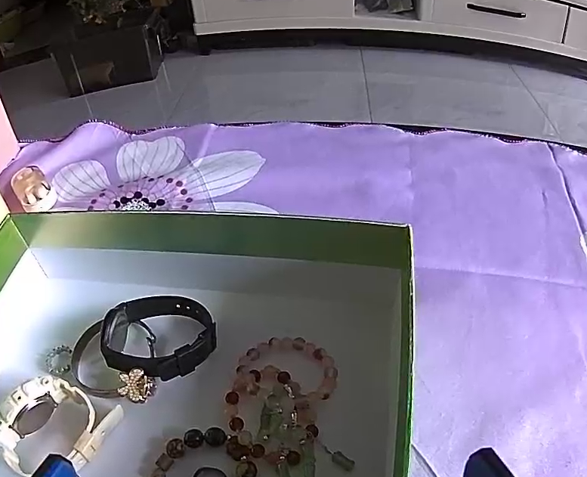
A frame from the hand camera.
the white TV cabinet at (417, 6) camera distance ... 156.9 centimetres
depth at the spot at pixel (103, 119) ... 148.5 centimetres
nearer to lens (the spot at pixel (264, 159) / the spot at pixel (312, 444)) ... the spot at pixel (312, 444)
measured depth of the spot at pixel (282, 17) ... 162.1 centimetres
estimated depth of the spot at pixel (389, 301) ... 29.5 centimetres
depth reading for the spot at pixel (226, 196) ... 39.6 centimetres
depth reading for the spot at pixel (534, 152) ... 43.9 centimetres
